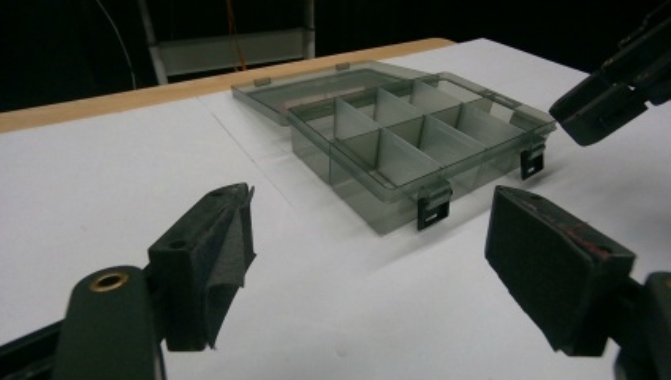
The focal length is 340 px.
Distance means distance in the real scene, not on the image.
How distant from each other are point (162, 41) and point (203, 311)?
1.775 metres

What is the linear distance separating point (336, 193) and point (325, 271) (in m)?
0.074

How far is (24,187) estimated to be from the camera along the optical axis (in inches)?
10.07

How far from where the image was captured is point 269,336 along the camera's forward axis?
17.5 centimetres

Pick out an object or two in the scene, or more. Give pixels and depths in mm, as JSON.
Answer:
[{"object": "box", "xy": [412, 133], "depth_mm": 291}]

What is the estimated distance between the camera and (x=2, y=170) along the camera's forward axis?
27.1 centimetres

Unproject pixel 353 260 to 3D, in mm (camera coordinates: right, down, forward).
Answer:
(11, 44, 217)

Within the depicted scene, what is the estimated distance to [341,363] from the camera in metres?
0.166

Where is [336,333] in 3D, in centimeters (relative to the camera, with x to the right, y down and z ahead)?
(0.0, 7.4, 17.8)

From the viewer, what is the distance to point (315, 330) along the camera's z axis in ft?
0.587

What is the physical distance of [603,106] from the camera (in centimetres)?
21.3

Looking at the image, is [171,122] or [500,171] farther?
[171,122]

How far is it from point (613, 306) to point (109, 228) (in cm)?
26.1

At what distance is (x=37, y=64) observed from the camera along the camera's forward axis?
4.188 ft

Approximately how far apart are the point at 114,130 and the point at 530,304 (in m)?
0.365

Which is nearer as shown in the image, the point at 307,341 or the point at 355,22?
the point at 307,341

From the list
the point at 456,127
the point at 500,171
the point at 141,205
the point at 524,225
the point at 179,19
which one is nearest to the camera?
the point at 524,225

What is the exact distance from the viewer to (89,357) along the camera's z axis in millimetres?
45
